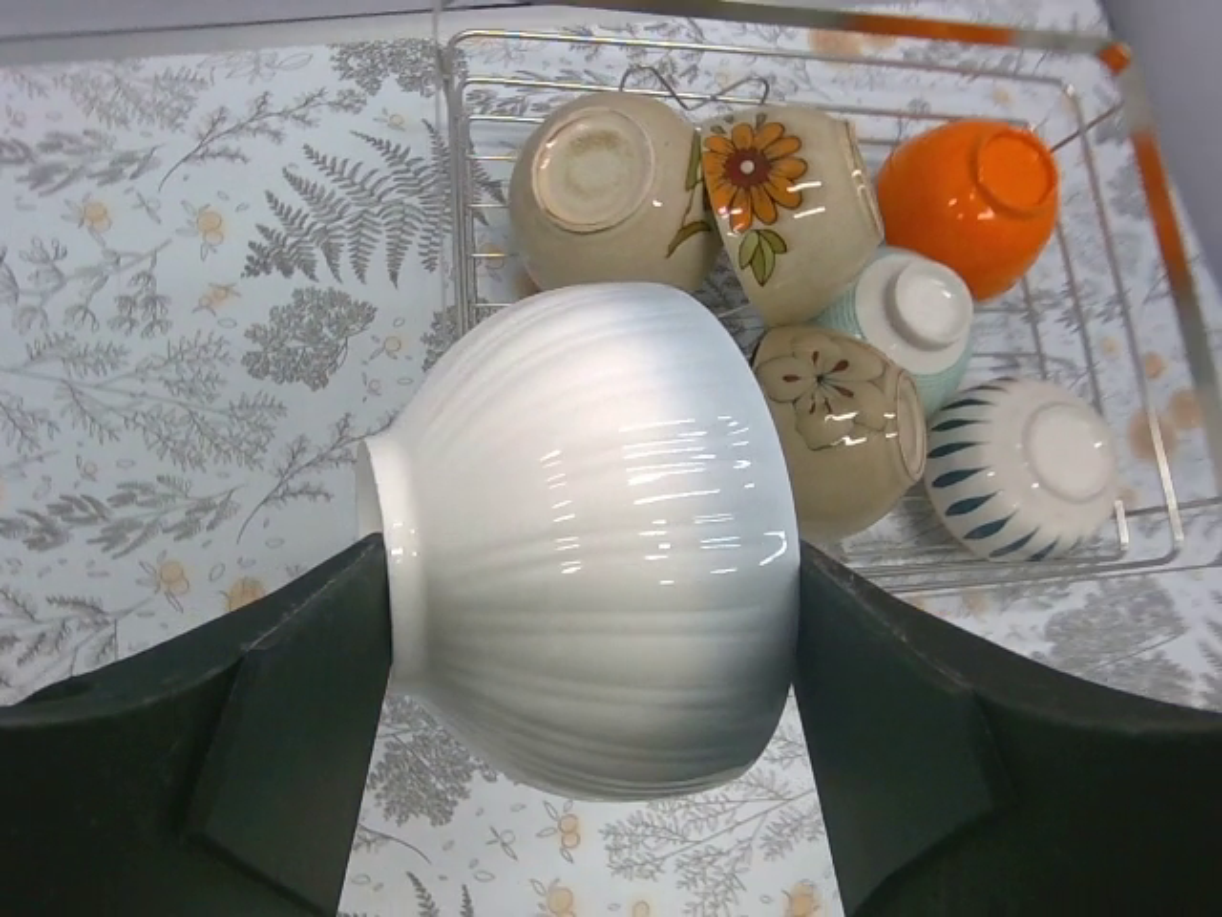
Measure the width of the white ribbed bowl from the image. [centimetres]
7.3cm
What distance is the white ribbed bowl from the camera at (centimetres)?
12.6cm
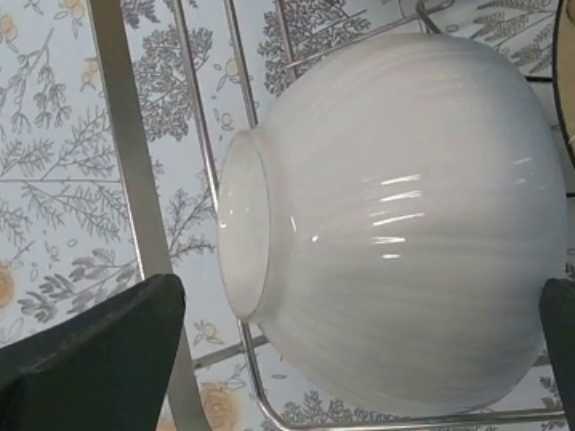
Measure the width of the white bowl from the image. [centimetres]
9.7cm
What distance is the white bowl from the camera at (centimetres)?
14.7cm
